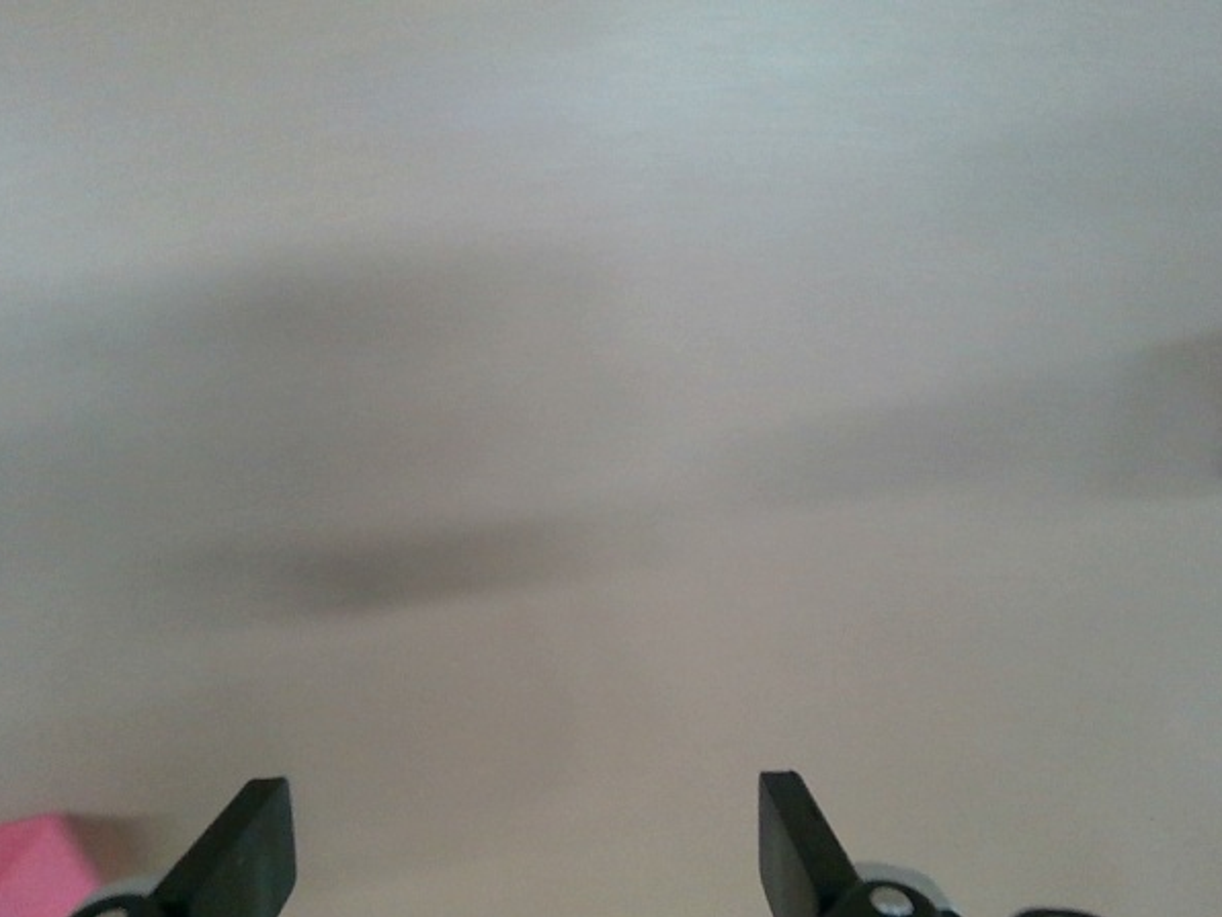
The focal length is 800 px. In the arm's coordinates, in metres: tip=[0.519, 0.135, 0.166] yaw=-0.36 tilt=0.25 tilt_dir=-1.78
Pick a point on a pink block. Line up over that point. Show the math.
Pink block: at (5, 883)
Where the gripper would land: (532, 493)
Gap right in the image ≈ -0.227 m
Gap up in the image ≈ -0.154 m
Image right, in the arm's axes = (cos(yaw), sin(yaw)) = (cos(-0.36), sin(-0.36)) = (0.936, -0.352)
Image up, in the arm's axes = (-sin(yaw), cos(yaw)) = (0.352, 0.936)
Move = gap right * image right + gap up * image up = -0.227 * (0.936, -0.352) + (-0.154) * (0.352, 0.936) = (-0.267, -0.064) m
Target = tip + move = (0.519, 0.135) + (-0.267, -0.064) = (0.252, 0.071) m
Distance to move = sqrt((-0.267)^2 + (-0.064)^2) = 0.275 m
Already lined up (within 0.02 m)? 0.275 >= 0.02, so no
